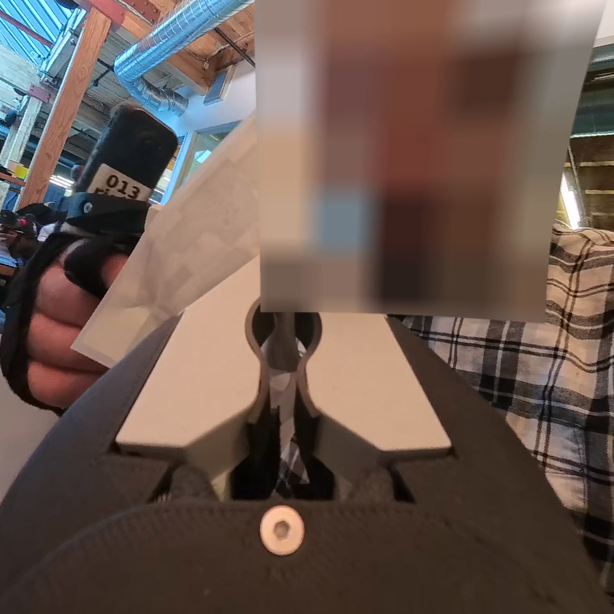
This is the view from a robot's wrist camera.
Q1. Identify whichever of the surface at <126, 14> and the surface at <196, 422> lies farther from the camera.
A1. That would be the surface at <126, 14>.

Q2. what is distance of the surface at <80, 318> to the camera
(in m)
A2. It's 0.176m away.

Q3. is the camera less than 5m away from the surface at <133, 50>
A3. Yep.

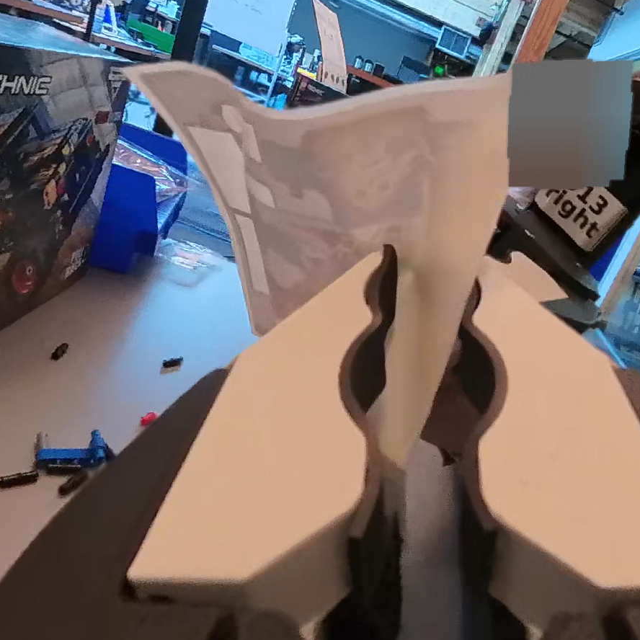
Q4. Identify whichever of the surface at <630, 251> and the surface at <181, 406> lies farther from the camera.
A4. That would be the surface at <630, 251>.

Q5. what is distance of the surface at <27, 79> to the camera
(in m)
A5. It's 0.356m away.

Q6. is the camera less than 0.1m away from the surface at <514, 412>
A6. Yep.

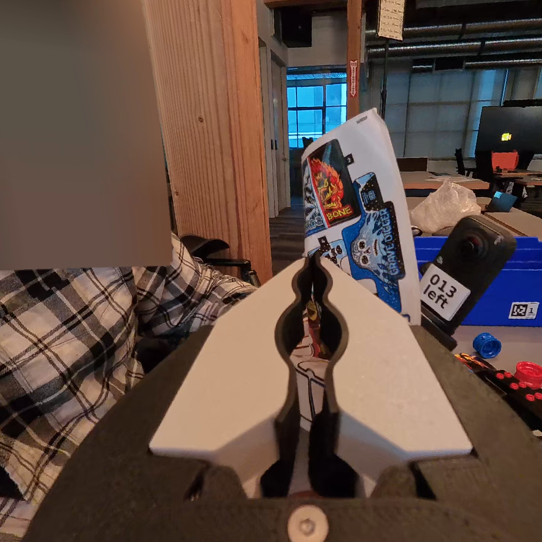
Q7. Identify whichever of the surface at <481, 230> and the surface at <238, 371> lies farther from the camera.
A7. That would be the surface at <481, 230>.

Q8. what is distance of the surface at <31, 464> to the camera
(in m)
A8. It's 0.222m away.

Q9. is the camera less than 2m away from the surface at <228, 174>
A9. Yep.

